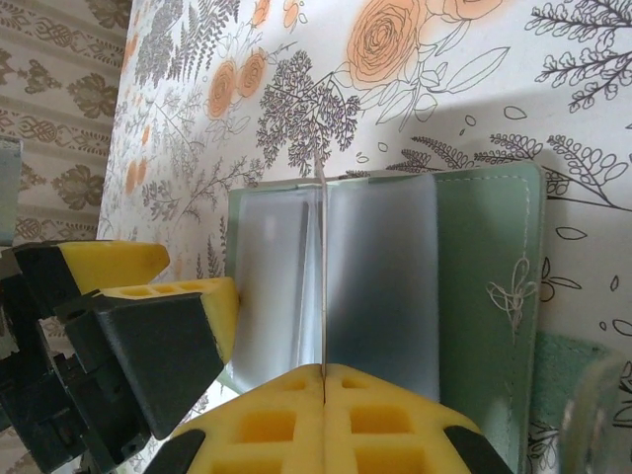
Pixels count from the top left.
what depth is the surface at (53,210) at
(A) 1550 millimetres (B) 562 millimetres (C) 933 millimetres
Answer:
B
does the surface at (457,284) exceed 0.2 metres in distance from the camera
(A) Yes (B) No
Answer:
B
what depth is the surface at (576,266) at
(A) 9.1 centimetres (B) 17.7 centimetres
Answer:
A
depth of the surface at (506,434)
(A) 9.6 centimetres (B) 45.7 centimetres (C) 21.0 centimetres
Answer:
A
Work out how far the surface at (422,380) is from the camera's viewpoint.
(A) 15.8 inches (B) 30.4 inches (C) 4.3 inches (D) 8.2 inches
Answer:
C
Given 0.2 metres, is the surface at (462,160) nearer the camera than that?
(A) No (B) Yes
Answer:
B
